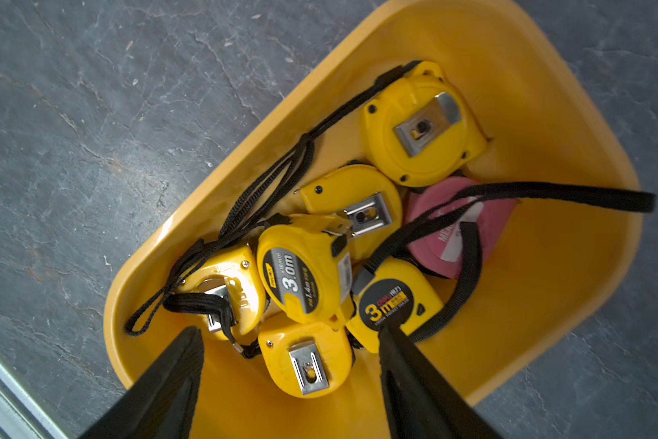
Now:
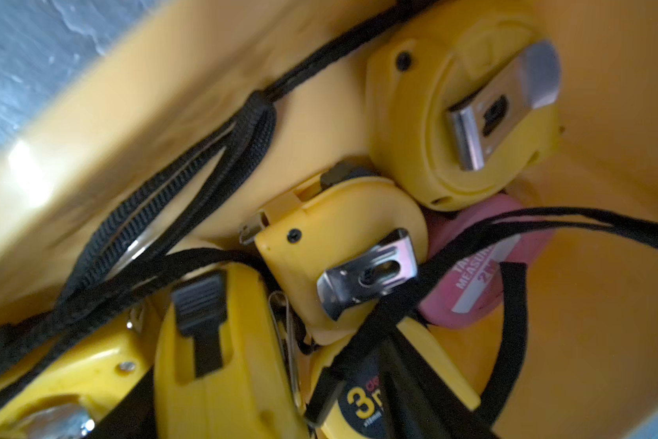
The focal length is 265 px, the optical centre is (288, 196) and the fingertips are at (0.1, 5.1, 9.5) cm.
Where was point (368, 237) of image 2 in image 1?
[360, 194]
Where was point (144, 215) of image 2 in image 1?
[256, 194]
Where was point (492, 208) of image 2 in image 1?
[445, 185]
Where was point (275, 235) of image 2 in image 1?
[309, 188]
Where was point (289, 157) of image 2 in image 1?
[323, 165]
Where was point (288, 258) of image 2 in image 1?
[316, 202]
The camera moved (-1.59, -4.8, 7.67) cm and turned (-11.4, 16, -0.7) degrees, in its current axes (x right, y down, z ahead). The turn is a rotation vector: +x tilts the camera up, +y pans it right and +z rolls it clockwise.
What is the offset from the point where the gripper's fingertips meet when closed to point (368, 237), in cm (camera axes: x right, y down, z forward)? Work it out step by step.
Same point in image 1: (360, 194)
Lens distortion: small
With the camera's turn undone = (360, 194) rotated by (11.4, -16, 0.7) degrees = (285, 142)
Disparity in y = 142 - 237 = -95 px
Pixels from centre = 142 - 196 = -54 px
Depth = (focal length * move down - pixels from centre * move ahead) / disparity = (265 * (-4.8) - (-54) * 7.67) / (-95) = (-1272 - (-414.18)) / (-95) = -857.82 / (-95) = 9.0 cm
Right of the camera = (x - centre x) * depth / focal length = (368 - 288) * 9.0 / 265 = 2.7 cm
Down from the camera = (y - centre y) * depth / focal length = (237 - 196) * 9.0 / 265 = 1.4 cm
Offset = (right, down, depth) - fingertips = (2.7, 1.4, 9.0) - (0.1, 5.1, 9.5) = (2.6, -3.7, -0.5) cm
Between the fingers? no
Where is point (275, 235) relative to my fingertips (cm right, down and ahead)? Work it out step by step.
Same point in image 1: (309, 188)
Lens distortion: small
With the camera's turn undone = (309, 188) rotated by (11.4, -16, 0.7) degrees = (234, 133)
Disparity in y = 133 - 235 = -102 px
Pixels from centre = 133 - 196 = -63 px
Depth = (focal length * move down - pixels from centre * move ahead) / disparity = (265 * (-4.8) - (-63) * 7.67) / (-102) = (-1272 - (-483.21)) / (-102) = -788.79 / (-102) = 7.7 cm
Right of the camera = (x - centre x) * depth / focal length = (275 - 288) * 7.7 / 265 = -0.4 cm
Down from the camera = (y - centre y) * depth / focal length = (235 - 196) * 7.7 / 265 = 1.1 cm
Offset = (right, down, depth) - fingertips = (-0.4, 1.1, 7.7) - (0.1, 5.1, 9.5) = (-0.5, -4.0, -1.8) cm
Between the fingers? no
